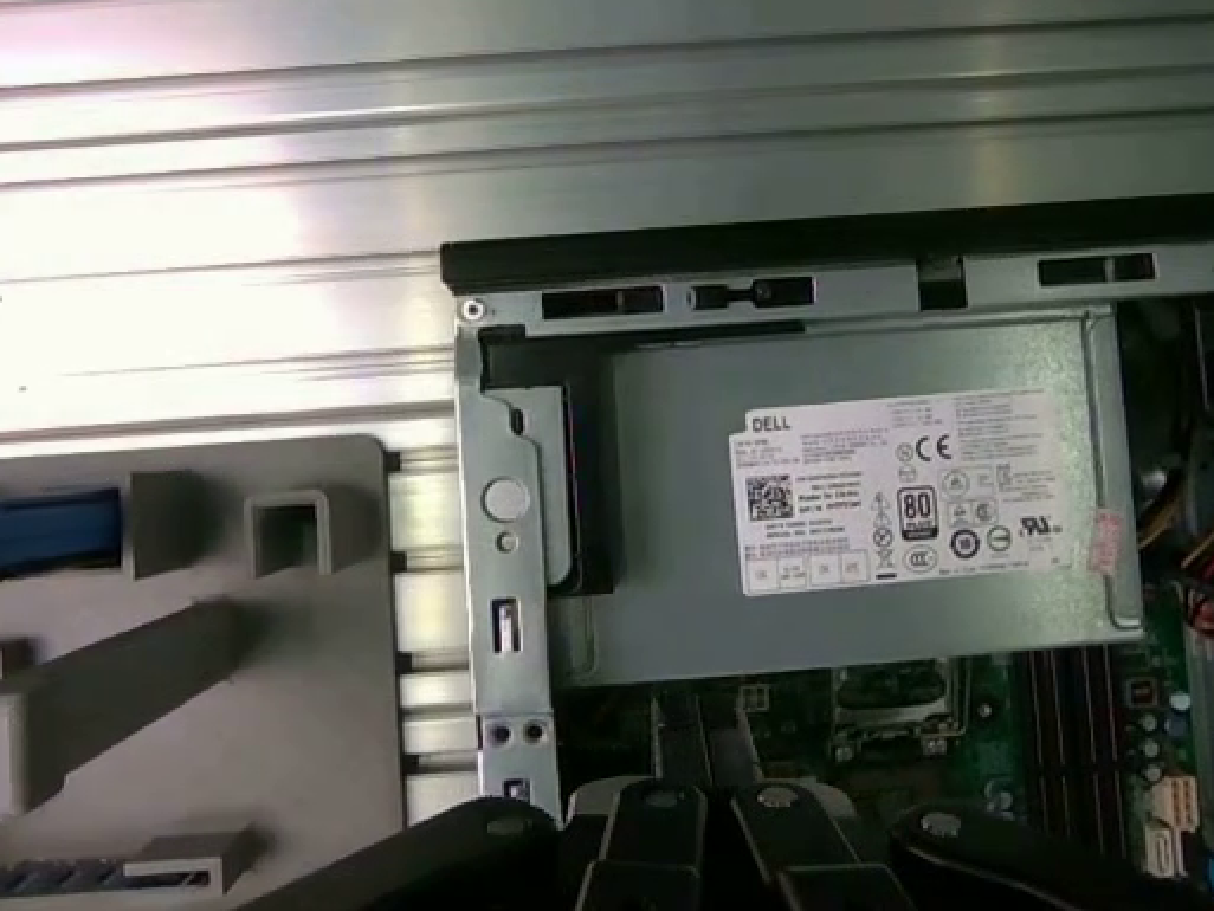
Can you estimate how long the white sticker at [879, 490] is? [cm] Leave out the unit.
8
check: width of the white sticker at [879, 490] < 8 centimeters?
Yes
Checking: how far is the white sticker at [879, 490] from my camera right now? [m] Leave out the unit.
0.22
